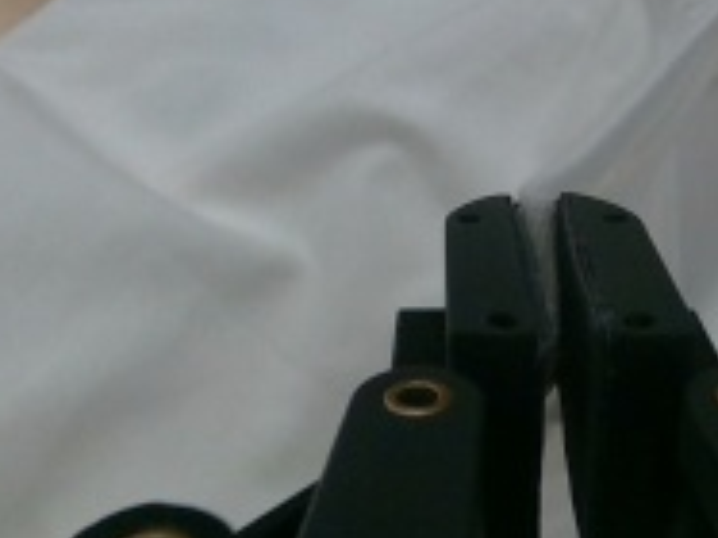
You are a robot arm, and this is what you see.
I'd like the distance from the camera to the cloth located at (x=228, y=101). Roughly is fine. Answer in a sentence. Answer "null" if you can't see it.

The cloth located at (x=228, y=101) appears at a camera distance of 8in.

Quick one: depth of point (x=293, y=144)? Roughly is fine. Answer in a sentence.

The distance from the camera to point (x=293, y=144) is 7in.

